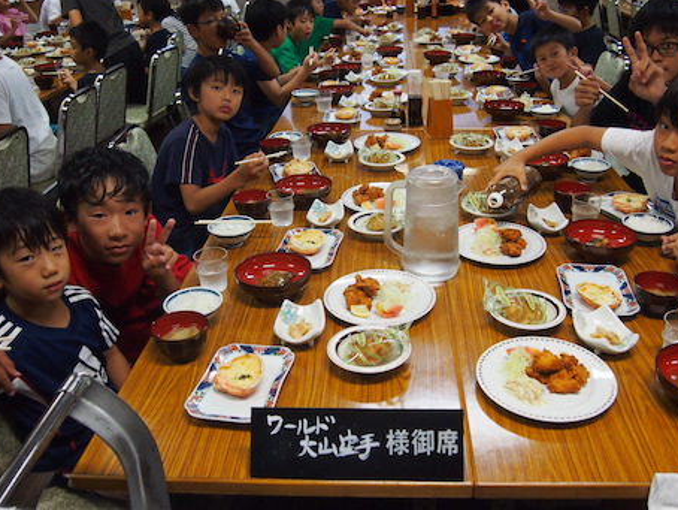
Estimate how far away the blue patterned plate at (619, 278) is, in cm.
177.7
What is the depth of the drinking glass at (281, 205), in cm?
218.8
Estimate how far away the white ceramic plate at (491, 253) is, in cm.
197.7
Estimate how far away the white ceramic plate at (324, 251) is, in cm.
200.4
